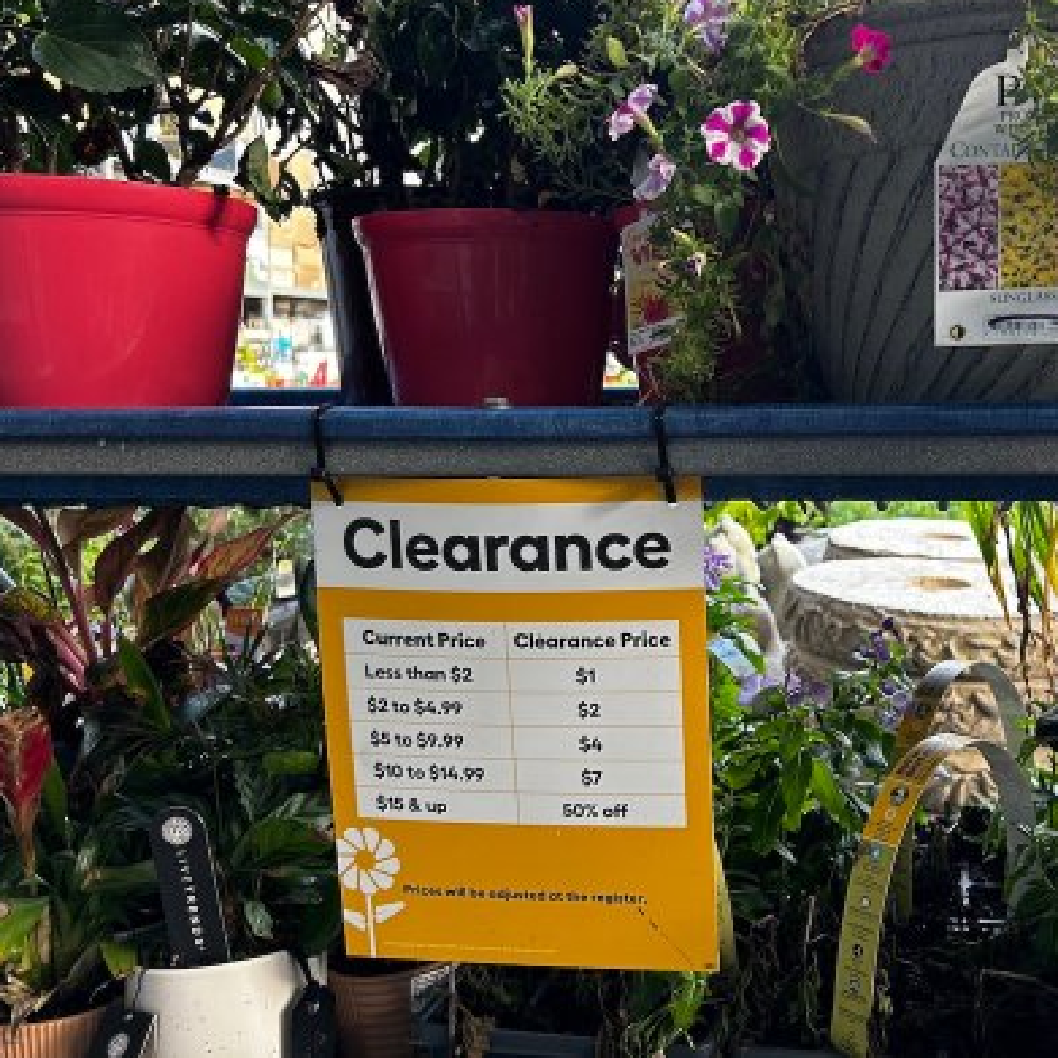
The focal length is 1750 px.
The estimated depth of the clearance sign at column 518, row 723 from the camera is 104 cm.
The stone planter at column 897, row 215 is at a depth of 93 cm.
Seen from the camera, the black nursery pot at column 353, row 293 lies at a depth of 118 cm.
